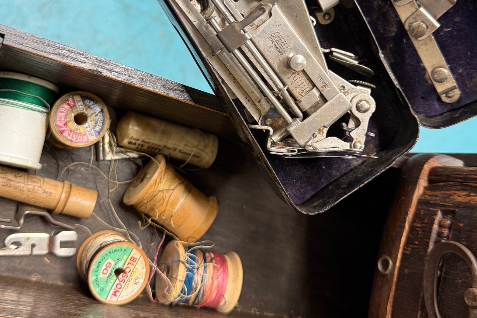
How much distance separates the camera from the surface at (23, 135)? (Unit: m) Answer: 0.308 m
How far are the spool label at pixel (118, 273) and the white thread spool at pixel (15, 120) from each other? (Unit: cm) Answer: 9.3 cm
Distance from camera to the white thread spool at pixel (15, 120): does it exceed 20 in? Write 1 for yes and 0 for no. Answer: 0
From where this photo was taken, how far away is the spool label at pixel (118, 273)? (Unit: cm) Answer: 32.4 cm
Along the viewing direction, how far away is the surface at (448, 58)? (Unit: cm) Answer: 32.6 cm
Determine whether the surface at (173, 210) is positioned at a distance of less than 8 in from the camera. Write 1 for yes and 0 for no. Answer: 0
